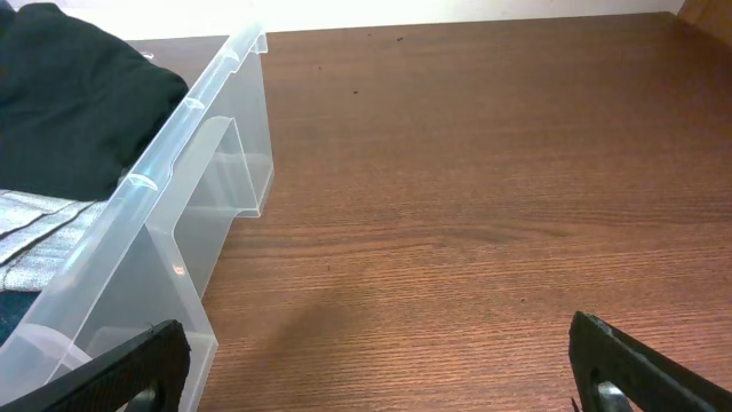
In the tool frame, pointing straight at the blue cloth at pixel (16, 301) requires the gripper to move down.
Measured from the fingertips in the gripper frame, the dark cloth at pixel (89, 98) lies 161 mm left, 38 mm up and 148 mm forward.
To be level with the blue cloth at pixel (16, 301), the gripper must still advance 61 mm.
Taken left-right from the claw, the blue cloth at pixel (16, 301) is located 158 mm left.
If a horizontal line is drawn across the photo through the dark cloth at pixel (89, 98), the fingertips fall below it.
